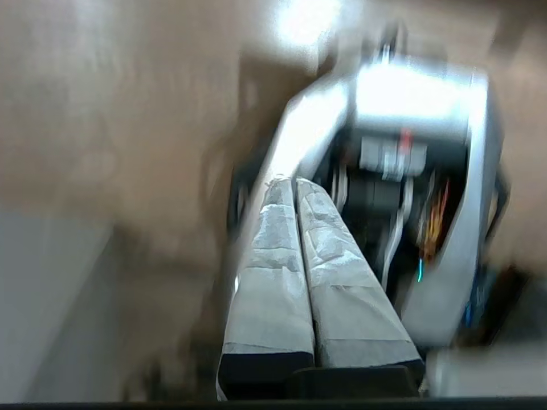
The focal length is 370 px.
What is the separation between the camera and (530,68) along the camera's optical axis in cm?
93.7

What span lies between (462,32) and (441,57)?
72mm

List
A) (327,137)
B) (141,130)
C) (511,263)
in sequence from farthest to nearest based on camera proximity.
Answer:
(511,263), (141,130), (327,137)

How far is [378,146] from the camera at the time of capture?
27.30 inches

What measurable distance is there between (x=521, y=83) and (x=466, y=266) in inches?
19.76

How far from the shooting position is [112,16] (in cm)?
75.6

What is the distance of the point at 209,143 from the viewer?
0.889m

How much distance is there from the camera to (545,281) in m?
1.067

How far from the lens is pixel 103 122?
83.0 centimetres

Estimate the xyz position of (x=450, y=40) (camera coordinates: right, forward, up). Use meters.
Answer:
(0.415, 0.880, 0.387)

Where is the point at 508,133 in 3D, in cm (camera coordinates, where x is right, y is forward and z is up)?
(62.0, 99.4, 18.9)

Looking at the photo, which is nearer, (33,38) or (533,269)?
(33,38)

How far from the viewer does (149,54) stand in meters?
0.795

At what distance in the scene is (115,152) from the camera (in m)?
0.861

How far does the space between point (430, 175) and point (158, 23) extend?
2.145 ft

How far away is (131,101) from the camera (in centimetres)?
82.4

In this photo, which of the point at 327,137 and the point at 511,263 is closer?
the point at 327,137

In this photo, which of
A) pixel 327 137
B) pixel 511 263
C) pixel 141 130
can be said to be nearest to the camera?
pixel 327 137

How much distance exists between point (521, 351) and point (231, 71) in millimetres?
1068

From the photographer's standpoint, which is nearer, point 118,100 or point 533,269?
point 118,100

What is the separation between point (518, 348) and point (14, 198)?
138.8cm

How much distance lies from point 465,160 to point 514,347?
69.1cm

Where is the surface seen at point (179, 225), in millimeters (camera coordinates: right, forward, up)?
(-249, 958, -54)
